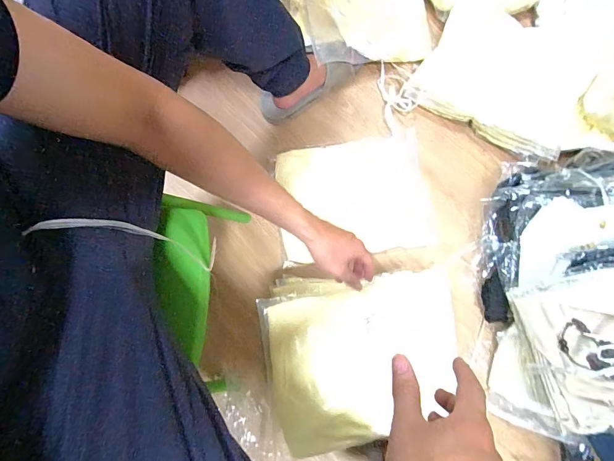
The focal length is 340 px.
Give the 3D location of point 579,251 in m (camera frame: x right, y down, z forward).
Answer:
(0.459, 0.036, 0.579)

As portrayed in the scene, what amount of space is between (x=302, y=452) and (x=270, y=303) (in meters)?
0.237

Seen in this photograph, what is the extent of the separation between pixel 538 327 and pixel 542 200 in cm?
21.9

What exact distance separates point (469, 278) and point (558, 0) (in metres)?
0.682

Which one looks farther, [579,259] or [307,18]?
[307,18]

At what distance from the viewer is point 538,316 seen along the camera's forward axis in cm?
54.8

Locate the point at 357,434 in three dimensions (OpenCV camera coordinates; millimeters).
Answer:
(78, 318, 535)

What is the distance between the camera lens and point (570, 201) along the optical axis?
59.4 cm

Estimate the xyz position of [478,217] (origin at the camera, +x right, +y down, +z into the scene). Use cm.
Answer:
(35.6, -2.8, 71.4)

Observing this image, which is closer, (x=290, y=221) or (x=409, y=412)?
(x=409, y=412)

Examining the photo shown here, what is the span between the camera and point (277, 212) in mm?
435

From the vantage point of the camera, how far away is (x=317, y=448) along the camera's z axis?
21.00 inches

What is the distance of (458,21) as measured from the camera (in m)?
0.762

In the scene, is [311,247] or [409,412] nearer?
[409,412]

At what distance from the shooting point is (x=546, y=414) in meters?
0.603

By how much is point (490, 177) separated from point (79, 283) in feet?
2.468

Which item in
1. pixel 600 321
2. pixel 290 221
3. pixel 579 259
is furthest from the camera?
pixel 579 259

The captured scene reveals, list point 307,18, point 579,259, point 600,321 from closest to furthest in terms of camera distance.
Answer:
point 600,321 → point 579,259 → point 307,18

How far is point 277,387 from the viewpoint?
55.5 cm

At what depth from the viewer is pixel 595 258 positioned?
1.838 ft

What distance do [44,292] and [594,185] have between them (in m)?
0.815

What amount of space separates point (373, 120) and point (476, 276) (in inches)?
15.45

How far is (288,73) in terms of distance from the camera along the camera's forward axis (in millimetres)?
608
